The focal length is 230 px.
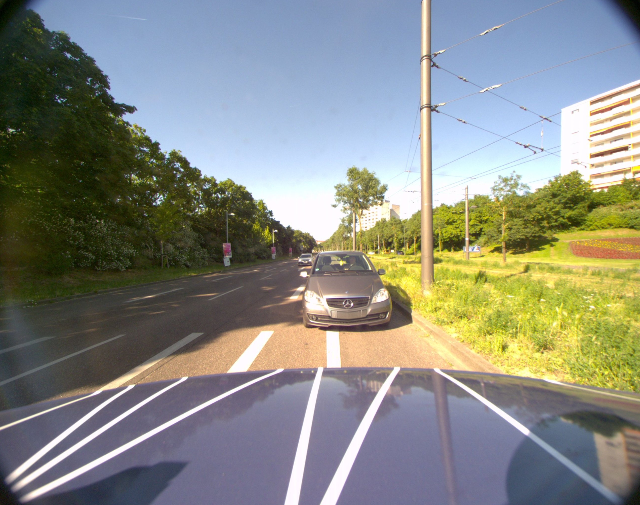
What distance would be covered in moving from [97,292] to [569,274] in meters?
24.0

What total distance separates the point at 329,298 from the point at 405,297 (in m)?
3.17

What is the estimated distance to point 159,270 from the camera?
1847 centimetres

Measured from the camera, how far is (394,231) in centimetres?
4808

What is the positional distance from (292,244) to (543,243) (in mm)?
60026

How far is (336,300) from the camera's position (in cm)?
421

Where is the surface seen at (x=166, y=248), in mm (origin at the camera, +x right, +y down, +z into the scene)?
(-14390, -368, 21230)

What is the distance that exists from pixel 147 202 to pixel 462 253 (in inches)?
2036

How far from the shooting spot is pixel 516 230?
32.1 meters

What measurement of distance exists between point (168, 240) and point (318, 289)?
74.9ft

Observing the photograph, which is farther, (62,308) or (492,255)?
(492,255)

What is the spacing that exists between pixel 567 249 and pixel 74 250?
52087 millimetres

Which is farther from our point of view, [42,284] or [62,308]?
[42,284]

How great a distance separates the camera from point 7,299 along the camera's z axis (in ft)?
28.6

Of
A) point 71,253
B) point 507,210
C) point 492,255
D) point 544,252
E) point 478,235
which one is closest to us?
point 71,253

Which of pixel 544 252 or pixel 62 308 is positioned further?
pixel 544 252

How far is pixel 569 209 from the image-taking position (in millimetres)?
35707

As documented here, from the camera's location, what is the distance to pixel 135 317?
6.47 metres

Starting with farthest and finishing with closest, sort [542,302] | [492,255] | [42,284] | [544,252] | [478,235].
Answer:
[478,235]
[492,255]
[544,252]
[42,284]
[542,302]

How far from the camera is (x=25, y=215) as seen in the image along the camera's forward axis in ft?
39.2

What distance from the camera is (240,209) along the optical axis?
95.8ft

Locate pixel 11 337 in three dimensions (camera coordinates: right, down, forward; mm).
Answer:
(-6957, 1922, 5093)

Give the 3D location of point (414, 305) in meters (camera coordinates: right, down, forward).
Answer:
(2.33, 1.31, 5.57)
